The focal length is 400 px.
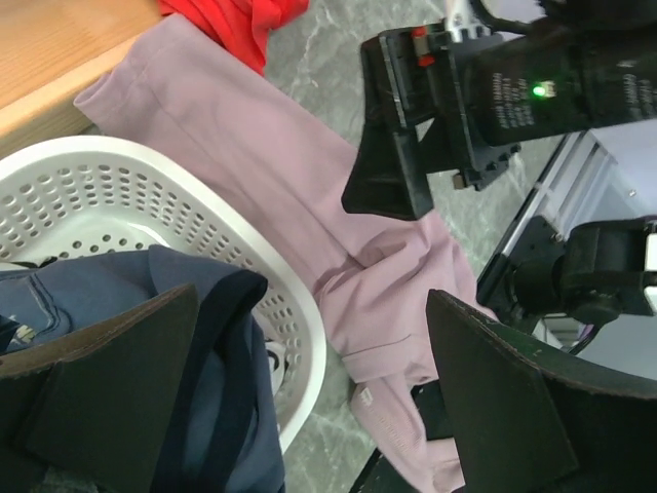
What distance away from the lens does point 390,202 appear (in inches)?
10.10

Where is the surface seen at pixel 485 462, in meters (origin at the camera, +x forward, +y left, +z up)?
(0.094, -0.037, -0.050)

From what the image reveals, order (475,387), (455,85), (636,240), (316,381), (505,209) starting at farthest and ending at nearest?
1. (505,209)
2. (636,240)
3. (316,381)
4. (455,85)
5. (475,387)

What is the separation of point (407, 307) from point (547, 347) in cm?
24.9

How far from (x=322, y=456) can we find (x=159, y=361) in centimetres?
28.0

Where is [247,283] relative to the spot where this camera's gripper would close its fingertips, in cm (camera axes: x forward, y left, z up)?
(7.5, 3.8, -0.2)

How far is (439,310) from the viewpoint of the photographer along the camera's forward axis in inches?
5.22

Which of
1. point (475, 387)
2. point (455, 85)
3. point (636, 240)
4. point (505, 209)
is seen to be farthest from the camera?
point (505, 209)

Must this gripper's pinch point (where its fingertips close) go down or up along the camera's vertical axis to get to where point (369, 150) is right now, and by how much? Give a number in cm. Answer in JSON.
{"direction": "up", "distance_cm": 7.8}

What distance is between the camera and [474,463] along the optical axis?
10.0 cm

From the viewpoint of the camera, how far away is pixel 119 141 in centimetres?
25.4

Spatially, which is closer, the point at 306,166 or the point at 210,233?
the point at 210,233

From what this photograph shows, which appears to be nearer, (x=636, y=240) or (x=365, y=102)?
(x=365, y=102)

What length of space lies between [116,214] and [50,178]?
69 mm

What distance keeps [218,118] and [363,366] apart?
24.2 centimetres

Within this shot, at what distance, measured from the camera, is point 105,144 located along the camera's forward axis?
250 millimetres

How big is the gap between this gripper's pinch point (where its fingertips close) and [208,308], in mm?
85

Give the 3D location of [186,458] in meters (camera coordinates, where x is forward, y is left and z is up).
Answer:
(0.191, 0.068, -0.101)

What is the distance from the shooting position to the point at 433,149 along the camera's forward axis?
0.234 meters

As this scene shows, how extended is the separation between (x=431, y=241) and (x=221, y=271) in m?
0.226

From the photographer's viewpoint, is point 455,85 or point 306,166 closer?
point 455,85

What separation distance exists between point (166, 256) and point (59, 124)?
0.515ft

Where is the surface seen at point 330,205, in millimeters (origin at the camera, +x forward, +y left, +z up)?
(382, -3, 41)

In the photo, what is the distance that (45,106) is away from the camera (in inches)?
10.67

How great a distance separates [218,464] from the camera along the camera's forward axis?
0.631 ft

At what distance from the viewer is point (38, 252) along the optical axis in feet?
0.949

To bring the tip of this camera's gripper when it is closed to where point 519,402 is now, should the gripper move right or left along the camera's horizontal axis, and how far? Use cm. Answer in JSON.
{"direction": "right", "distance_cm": 4.3}
